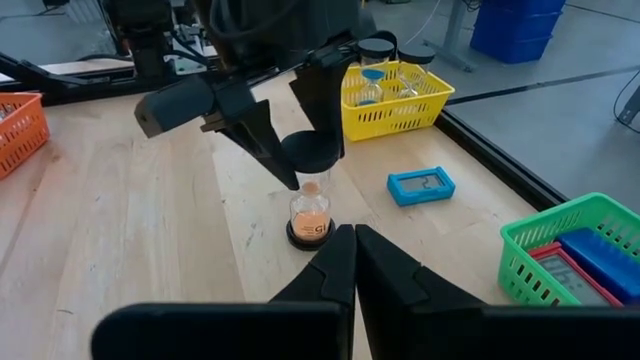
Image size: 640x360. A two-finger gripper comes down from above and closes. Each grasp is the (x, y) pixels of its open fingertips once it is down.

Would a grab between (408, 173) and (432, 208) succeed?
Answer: Yes

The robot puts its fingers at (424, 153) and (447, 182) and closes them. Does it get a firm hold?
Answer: No

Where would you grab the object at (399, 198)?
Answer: [[394, 168], [452, 215]]

